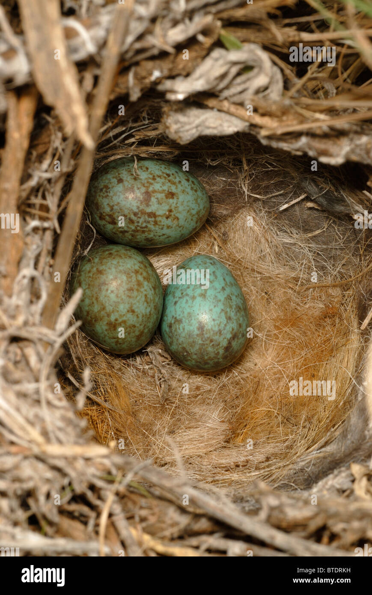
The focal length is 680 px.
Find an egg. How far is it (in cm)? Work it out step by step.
Location: (146, 202)
Edges: (87, 197), (208, 208)
Apparent span = sqrt((208 - 87)**2 + (208 - 197)**2) = 121 px
Real span ~ 2.5 cm
Depth = focal length * real span / apparent span = 680 * 2.5 / 121 = 14.0 cm
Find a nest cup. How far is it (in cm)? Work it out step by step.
Location: (280, 343)
Edges: (205, 483), (286, 156)
Apparent span = sqrt((286 - 205)**2 + (483 - 156)**2) = 337 px
Real span ~ 7.4 cm
Depth = focal length * real span / apparent span = 680 * 7.4 / 337 = 14.9 cm
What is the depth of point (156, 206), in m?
0.135
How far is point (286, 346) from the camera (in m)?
0.153
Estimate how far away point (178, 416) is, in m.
0.149
